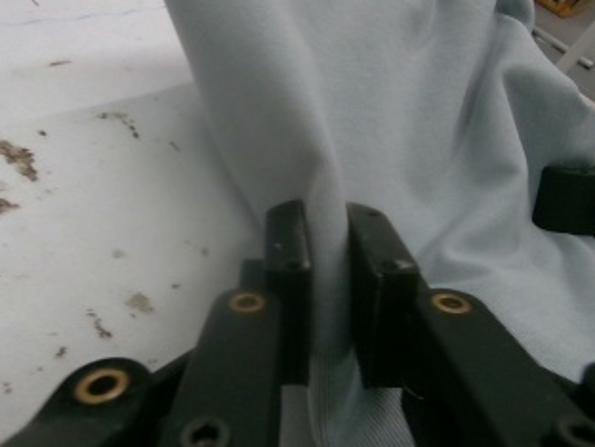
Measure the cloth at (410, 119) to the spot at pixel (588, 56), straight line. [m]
3.612 m.
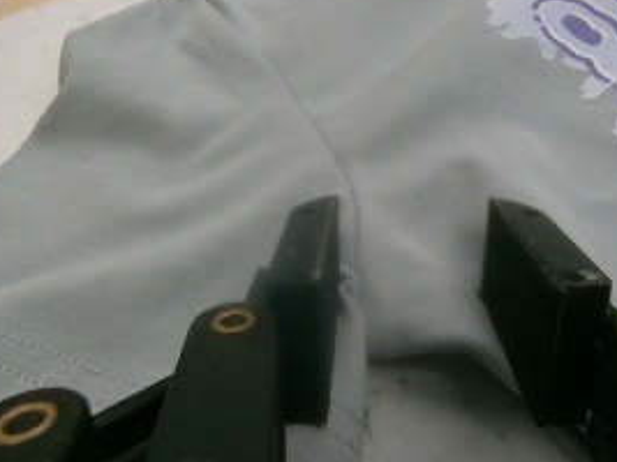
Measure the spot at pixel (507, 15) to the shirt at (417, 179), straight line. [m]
0.085 m.
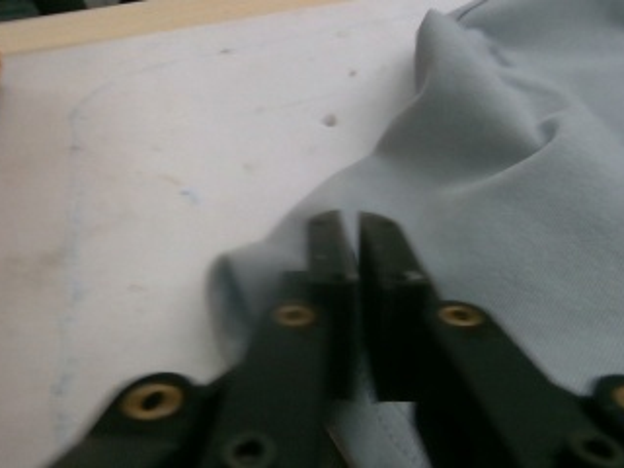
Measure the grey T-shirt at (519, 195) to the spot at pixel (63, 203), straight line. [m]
0.133 m.
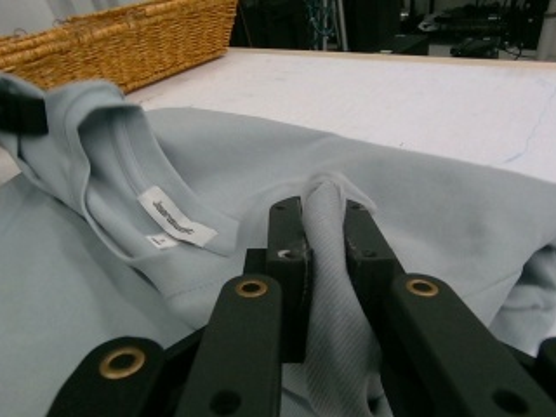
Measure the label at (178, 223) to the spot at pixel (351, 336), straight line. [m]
0.151 m.
